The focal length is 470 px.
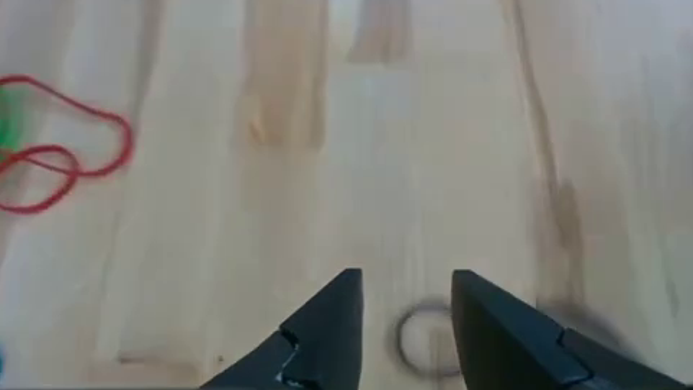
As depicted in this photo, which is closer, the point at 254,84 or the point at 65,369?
the point at 65,369

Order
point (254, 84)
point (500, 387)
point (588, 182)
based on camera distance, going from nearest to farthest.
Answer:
point (500, 387), point (588, 182), point (254, 84)

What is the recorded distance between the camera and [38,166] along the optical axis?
21.9 cm

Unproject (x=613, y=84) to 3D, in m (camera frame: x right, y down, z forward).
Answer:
(0.129, -0.054, 0.222)

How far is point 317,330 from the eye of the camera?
74 mm

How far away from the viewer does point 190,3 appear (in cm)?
25.7

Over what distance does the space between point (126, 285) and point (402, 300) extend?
0.368 ft

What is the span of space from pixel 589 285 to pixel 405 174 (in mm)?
89

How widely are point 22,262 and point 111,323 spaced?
4.9 cm

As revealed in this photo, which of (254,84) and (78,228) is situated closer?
(78,228)

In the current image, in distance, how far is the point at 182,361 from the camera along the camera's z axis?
0.180 m

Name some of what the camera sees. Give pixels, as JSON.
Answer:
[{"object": "grey-brown band", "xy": [421, 338]}]

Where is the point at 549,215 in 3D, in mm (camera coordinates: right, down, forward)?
(87, 9, 196)

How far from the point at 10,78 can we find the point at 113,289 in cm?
12.7

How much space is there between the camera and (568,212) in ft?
0.645

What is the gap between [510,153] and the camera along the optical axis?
0.688 ft

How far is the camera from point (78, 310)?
0.627 ft

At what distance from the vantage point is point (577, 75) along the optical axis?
225mm
